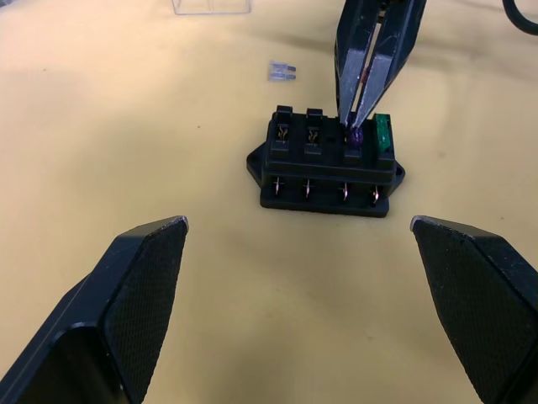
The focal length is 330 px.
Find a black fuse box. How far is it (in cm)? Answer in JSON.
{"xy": [324, 164], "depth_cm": 15.2}
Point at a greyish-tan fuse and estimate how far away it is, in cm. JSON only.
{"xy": [283, 71], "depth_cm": 23.7}
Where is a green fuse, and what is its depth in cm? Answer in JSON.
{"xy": [384, 134], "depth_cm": 15.3}
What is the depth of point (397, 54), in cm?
14.1
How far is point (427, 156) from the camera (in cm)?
19.1
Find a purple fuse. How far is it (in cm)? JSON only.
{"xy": [355, 135], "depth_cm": 15.4}
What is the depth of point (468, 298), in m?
0.07
